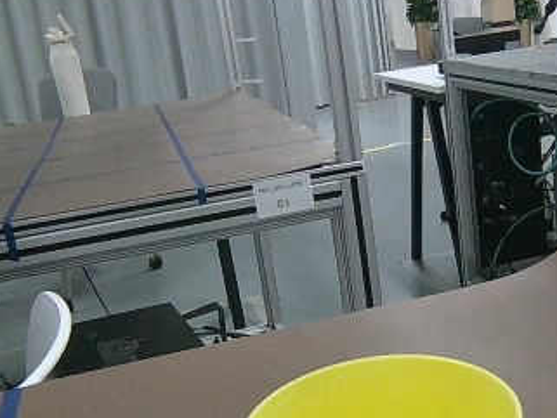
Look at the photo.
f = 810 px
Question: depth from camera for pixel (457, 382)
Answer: Approximately 251 mm.

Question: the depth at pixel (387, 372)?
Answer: About 262 mm.

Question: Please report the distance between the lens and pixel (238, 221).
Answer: Its depth is about 1114 mm.

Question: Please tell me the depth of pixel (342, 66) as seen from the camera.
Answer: Maybe 1097 mm.

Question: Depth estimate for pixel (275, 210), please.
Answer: Estimated at 1121 mm.

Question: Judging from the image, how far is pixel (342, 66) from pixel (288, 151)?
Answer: approx 217 mm

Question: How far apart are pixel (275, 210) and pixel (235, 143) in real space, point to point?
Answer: Best guess: 354 mm.

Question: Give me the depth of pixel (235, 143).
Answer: Approximately 1447 mm.

